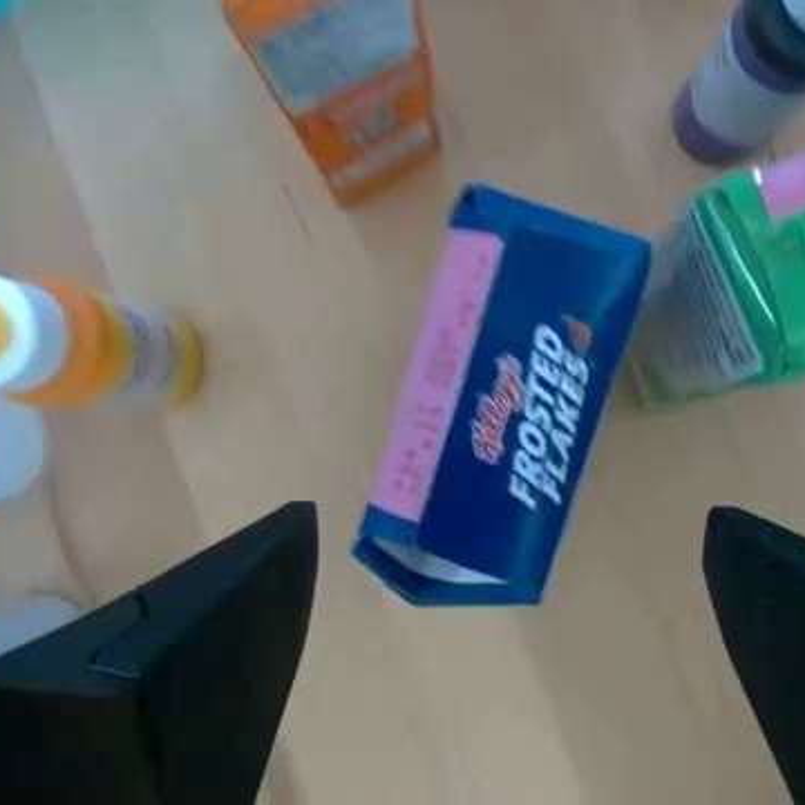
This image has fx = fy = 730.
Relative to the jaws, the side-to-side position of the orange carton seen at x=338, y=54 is 3.4 cm left.
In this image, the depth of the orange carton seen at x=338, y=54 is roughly 16.6 cm.
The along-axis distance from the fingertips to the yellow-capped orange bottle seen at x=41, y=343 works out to 6.9 cm.
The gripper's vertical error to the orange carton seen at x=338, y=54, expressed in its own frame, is 7.6 cm up.
